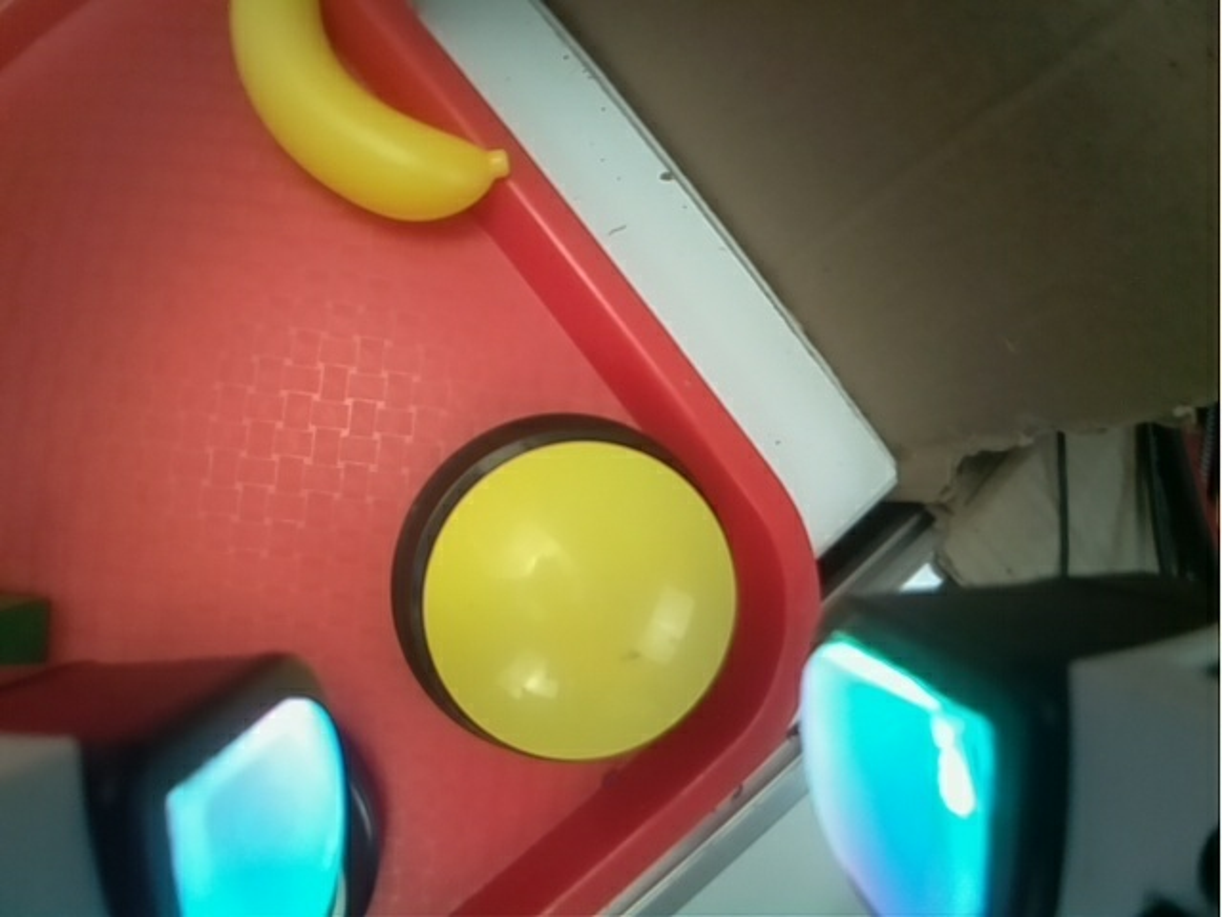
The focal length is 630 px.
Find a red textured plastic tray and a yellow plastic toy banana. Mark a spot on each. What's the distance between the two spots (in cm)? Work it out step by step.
Red textured plastic tray: pixel (243, 362), depth: about 15.9 cm
Yellow plastic toy banana: pixel (405, 170), depth: about 14.7 cm
Difference in the image plane: about 6.3 cm
Depth difference = 15.9 - 14.7 = 1.2 cm
Straight-line distance = sqrt(difference in the image plane^2 + depth difference^2) = sqrt(6.3^2 + 1.2^2) = 6.4 cm
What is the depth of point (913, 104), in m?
0.124
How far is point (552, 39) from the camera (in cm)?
18.7
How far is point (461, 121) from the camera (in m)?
0.157
